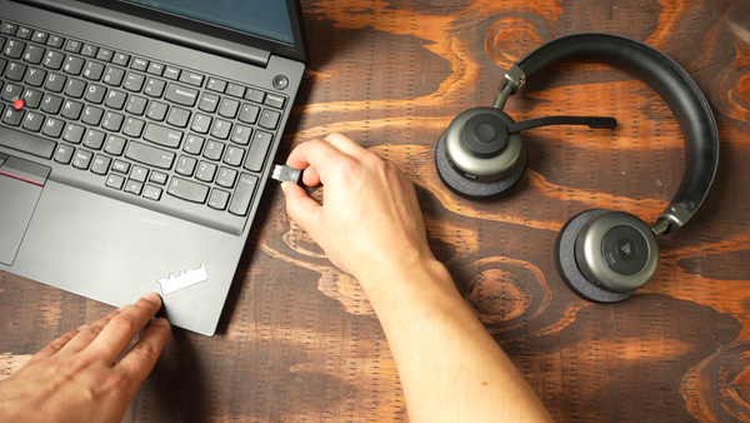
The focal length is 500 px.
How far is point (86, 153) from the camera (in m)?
0.45
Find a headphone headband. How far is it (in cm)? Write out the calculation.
Pixel: (664, 85)
Opposite edges: (569, 35), (714, 168)
Apparent size = √((714 − 569)² + (168 − 35)²) = 197 px
Physical size ≈ 17.1 cm
Distance = focal length × physical size / apparent size = 500 × 17.1 / 197 = 43.4 cm
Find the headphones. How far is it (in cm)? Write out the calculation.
Pixel: (590, 233)
Opposite edges: (463, 113), (695, 208)
Apparent size = √((695 − 463)² + (208 − 113)²) = 251 px
Physical size ≈ 21.0 cm
Distance = focal length × physical size / apparent size = 500 × 21.0 / 251 = 41.8 cm
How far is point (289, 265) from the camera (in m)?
0.46
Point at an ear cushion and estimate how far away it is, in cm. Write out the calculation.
Pixel: (471, 185)
Opposite edges: (438, 170), (516, 183)
Apparent size = √((516 − 438)² + (183 − 170)²) = 79 px
Physical size ≈ 7.1 cm
Distance = focal length × physical size / apparent size = 500 × 7.1 / 79 = 44.9 cm
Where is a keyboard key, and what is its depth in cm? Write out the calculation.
Pixel: (150, 155)
Opposite edges: (128, 149), (173, 162)
Apparent size = √((173 − 128)² + (162 − 149)²) = 47 px
Physical size ≈ 4.2 cm
Distance = focal length × physical size / apparent size = 500 × 4.2 / 47 = 44.7 cm
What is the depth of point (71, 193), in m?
0.45
